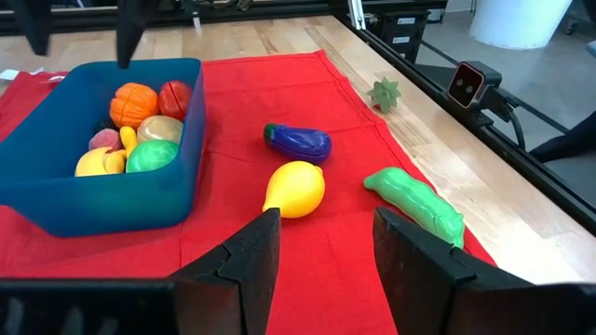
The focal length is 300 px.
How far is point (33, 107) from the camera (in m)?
0.364
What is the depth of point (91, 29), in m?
0.578
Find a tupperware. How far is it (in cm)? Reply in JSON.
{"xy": [79, 206], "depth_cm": 20.3}
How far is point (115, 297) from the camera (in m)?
0.035
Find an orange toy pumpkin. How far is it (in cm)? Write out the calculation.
Pixel: (133, 106)
Opposite edges: (134, 83), (134, 127)
Apparent size = 127 - 83 = 44 px
Real size: about 4.7 cm
Distance from the camera = focal length * real size / apparent size = 300 * 4.7 / 44 = 32.0 cm
